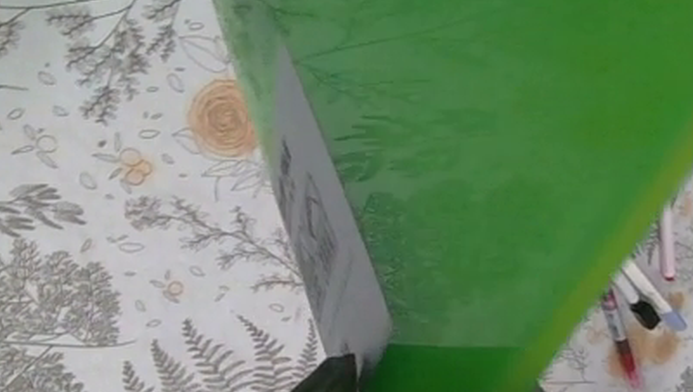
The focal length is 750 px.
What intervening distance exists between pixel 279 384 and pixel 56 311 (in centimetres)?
13.1

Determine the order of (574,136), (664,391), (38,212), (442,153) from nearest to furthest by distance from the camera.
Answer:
(574,136), (442,153), (38,212), (664,391)

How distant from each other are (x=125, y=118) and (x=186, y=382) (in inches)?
5.76

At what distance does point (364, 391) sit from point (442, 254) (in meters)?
0.039

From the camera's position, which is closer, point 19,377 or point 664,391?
point 19,377

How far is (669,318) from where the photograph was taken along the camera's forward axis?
0.569 metres

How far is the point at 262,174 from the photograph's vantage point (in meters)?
0.408

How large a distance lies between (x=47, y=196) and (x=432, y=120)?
28.3 centimetres

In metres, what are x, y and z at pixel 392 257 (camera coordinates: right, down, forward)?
(0.009, 0.012, 0.144)

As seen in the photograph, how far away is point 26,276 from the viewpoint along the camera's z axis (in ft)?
1.220

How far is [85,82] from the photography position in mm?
364

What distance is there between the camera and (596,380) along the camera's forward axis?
55.7cm

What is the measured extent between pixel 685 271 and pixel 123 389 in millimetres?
427

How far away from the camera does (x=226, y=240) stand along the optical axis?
408 mm

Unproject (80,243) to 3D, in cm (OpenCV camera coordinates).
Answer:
(-12.8, 2.4, 37.8)

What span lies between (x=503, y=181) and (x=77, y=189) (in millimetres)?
299

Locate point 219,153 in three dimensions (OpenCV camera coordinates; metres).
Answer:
(-0.064, -0.021, 0.397)

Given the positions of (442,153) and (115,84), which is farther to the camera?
(115,84)

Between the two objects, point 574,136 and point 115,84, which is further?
point 115,84

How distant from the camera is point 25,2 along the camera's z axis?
0.347 m

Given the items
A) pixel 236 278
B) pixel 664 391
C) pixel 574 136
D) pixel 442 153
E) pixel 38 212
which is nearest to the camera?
pixel 574 136

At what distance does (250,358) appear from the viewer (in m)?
0.429

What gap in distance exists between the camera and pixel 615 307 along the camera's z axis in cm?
54.0
